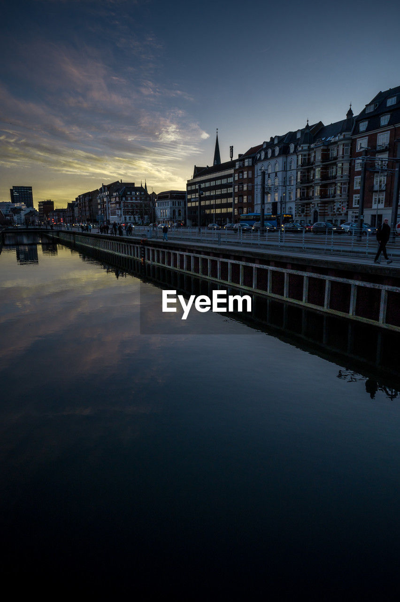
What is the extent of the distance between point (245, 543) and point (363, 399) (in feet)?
24.9

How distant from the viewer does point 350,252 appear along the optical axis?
24.2 m

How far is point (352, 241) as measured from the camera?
78.2 feet

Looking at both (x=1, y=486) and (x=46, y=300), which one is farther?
(x=46, y=300)

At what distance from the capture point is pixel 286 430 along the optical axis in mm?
10844

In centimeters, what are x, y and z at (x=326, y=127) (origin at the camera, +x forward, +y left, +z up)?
(7925, -2541, 3475)

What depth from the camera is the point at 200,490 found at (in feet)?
27.8

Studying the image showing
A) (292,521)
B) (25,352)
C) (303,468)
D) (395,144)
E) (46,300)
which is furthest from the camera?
(395,144)

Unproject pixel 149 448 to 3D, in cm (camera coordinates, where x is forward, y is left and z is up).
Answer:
(1008, 130, -377)

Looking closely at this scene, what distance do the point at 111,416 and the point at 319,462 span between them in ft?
19.5

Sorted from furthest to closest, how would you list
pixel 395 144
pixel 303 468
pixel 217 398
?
pixel 395 144 > pixel 217 398 > pixel 303 468

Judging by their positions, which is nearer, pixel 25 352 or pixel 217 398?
pixel 217 398

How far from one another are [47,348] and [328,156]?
70.1 m

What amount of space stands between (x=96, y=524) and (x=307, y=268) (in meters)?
19.7

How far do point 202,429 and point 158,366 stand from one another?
214 inches

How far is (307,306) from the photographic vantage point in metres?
24.7

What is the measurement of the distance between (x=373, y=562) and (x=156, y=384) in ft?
29.2

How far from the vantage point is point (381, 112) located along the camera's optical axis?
57906mm

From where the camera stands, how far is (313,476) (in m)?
8.90

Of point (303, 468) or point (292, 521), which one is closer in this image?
point (292, 521)

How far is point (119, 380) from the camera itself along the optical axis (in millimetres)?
14648

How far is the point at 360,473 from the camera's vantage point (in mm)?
8945

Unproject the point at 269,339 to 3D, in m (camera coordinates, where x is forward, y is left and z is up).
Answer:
(19.83, -3.48, -1.95)
